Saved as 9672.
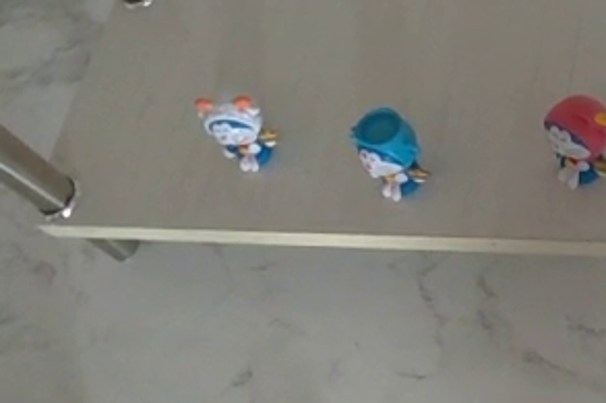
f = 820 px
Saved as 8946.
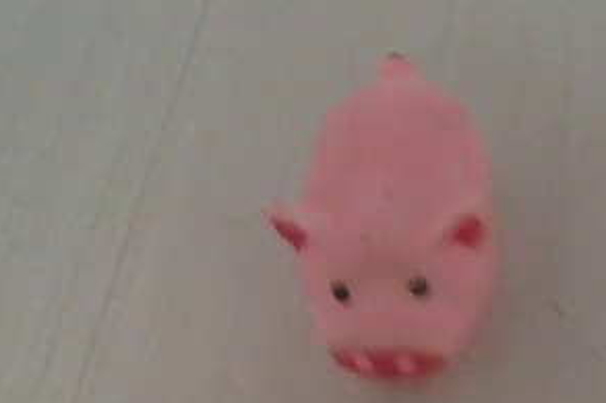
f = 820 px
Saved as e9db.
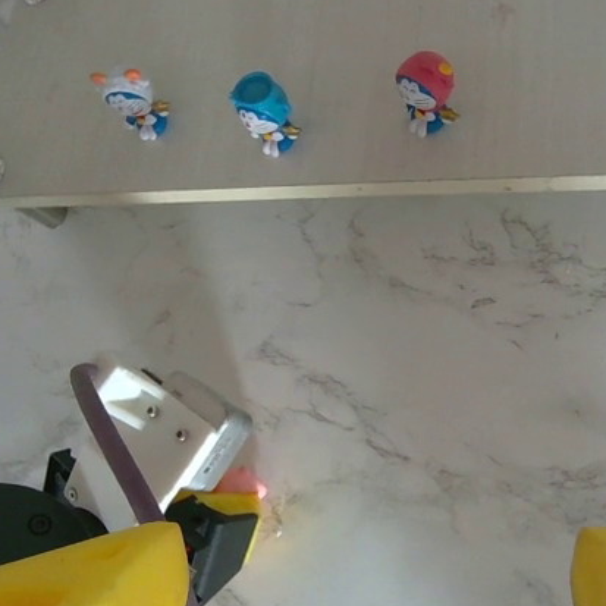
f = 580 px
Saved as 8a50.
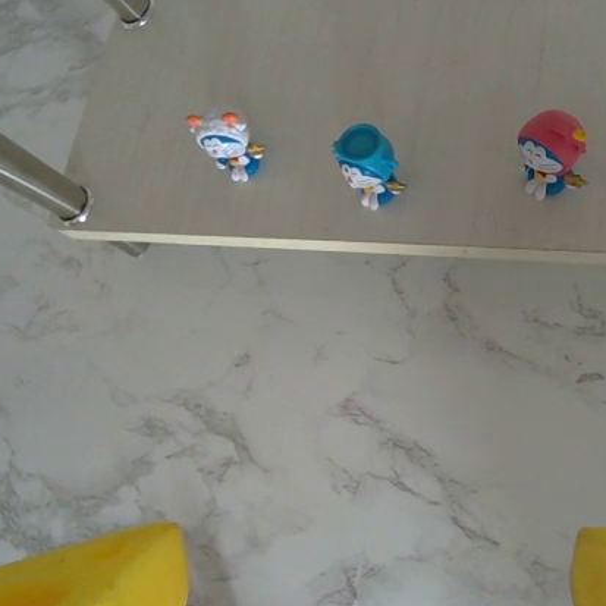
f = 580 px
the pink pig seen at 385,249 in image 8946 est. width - 31 millimetres
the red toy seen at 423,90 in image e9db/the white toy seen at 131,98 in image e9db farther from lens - The white toy
